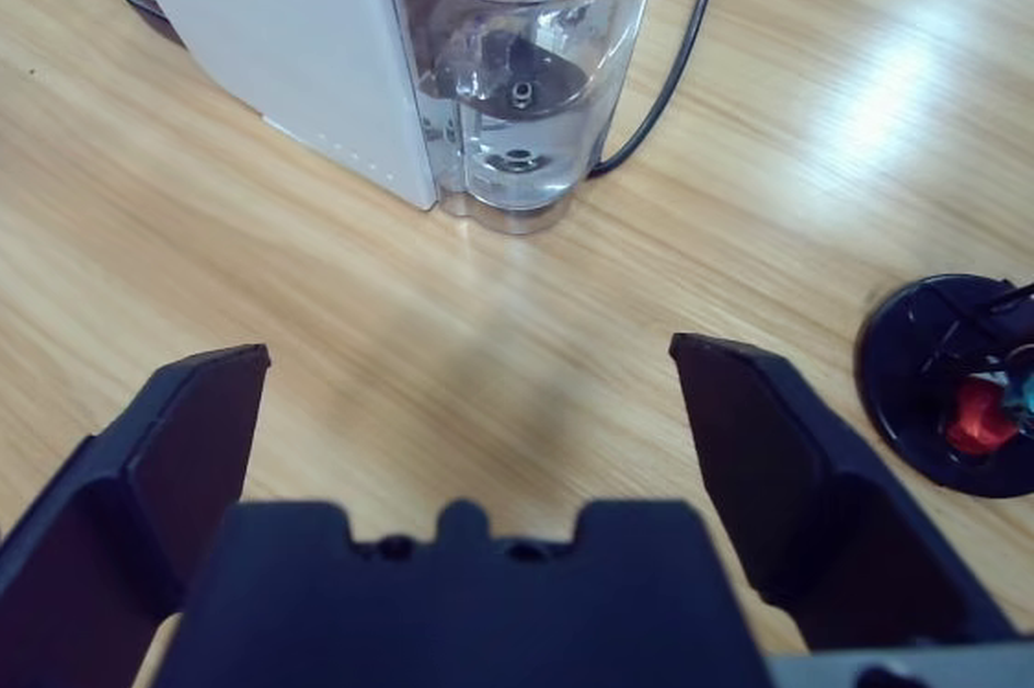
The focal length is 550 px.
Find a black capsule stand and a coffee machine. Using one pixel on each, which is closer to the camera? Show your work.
Black capsule stand: pixel (950, 328), depth: about 25.9 cm
Coffee machine: pixel (442, 48), depth: about 19.2 cm
Depths: 19.2 < 25.9
Answer: coffee machine
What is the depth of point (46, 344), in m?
0.305
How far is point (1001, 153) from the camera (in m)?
0.295
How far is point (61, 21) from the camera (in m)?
0.370
